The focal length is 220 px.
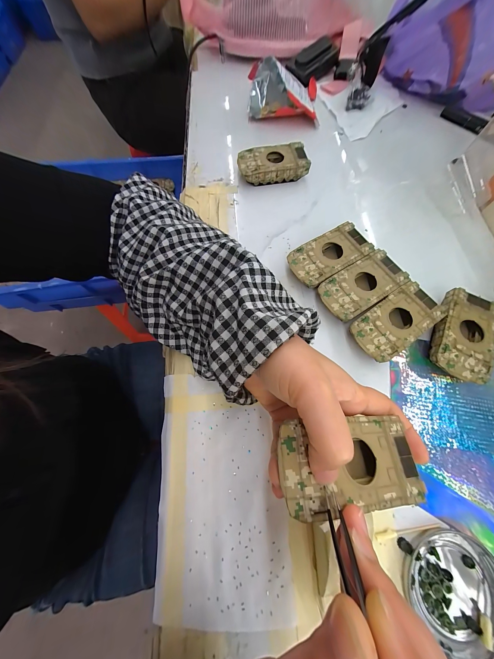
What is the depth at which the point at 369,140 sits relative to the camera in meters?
0.36

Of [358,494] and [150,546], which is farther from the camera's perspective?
[150,546]

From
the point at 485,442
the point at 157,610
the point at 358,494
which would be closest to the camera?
the point at 358,494

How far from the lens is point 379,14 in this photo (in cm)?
38.5

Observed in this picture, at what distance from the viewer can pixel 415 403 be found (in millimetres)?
220

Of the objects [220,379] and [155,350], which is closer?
[220,379]

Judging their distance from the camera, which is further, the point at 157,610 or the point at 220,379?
the point at 157,610

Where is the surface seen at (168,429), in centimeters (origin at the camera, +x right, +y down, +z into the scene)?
(-7.5, 9.6, 20.9)

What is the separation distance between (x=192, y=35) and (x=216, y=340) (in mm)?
722

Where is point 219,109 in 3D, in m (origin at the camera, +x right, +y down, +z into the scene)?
(-0.069, -0.559, 0.553)

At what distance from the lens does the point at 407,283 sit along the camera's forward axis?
0.782 ft

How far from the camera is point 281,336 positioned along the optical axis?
0.419ft

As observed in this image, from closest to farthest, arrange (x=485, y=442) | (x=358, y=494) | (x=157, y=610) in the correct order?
(x=358, y=494)
(x=157, y=610)
(x=485, y=442)

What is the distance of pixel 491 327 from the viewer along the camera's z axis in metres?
0.22

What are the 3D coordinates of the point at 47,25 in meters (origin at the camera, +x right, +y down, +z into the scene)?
(-1.257, -1.918, 1.372)

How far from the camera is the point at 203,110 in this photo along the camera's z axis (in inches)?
21.59

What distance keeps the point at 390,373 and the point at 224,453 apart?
18.7 cm

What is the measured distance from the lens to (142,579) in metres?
0.31

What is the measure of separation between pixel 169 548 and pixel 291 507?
136 mm

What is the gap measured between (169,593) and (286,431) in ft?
0.56

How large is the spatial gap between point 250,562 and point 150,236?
11.21 inches

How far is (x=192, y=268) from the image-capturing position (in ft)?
0.56

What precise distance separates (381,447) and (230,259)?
0.17 meters
